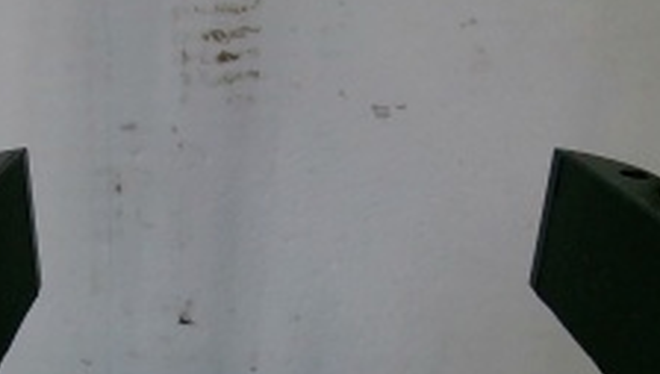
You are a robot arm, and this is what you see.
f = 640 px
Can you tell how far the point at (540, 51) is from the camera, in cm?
about 32 cm
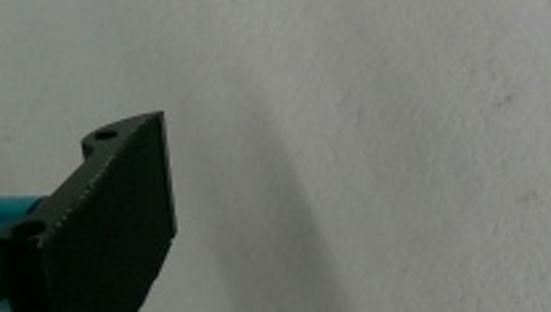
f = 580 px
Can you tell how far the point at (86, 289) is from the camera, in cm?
about 8 cm
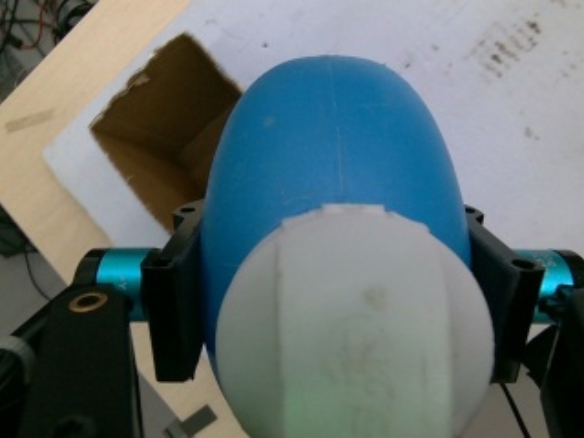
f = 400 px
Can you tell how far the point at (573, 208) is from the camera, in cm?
about 39 cm
